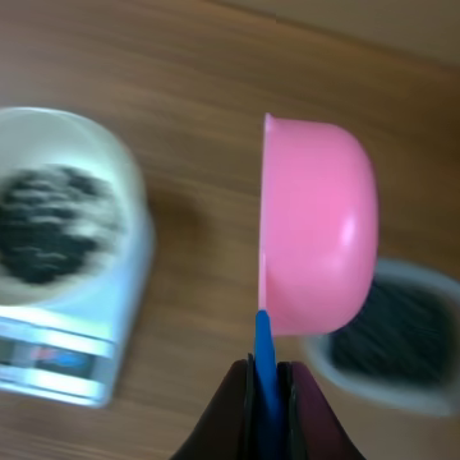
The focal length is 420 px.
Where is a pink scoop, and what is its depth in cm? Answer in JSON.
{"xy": [320, 202], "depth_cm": 11.6}
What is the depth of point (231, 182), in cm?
46.2
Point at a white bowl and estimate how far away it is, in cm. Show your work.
Pixel: (8, 141)
Endpoints: (19, 107), (19, 304)
Span in pixels = 304 - 107 = 197 px
Real span ≈ 16.5 cm
Distance = focal length * real span / span in pixels = 420 * 16.5 / 197 = 35.2 cm
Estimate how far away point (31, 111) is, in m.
0.35
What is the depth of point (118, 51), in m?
0.48
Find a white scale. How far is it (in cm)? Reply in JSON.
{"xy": [41, 352], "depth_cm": 38.1}
